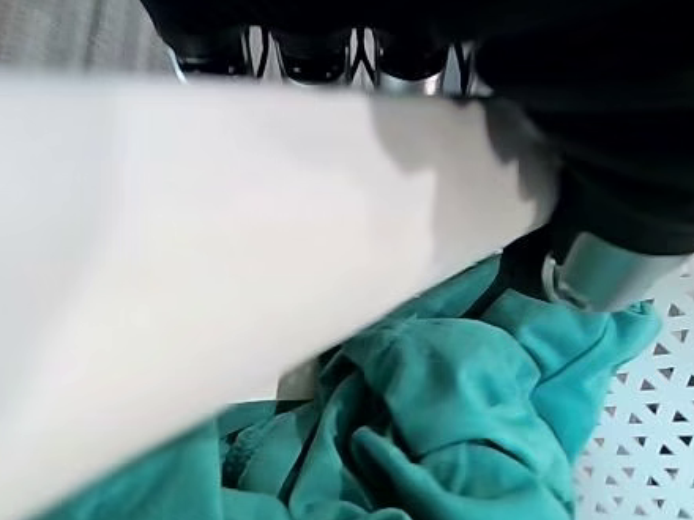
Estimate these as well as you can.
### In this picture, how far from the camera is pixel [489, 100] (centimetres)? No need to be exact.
Roughly 9 centimetres

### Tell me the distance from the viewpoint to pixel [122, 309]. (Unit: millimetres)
Roughly 52 millimetres

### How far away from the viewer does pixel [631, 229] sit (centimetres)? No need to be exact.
Roughly 8 centimetres

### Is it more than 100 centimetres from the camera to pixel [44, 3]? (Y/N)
N

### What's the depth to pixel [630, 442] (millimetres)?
Roughly 233 millimetres

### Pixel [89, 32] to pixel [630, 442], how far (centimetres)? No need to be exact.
Roughly 83 centimetres

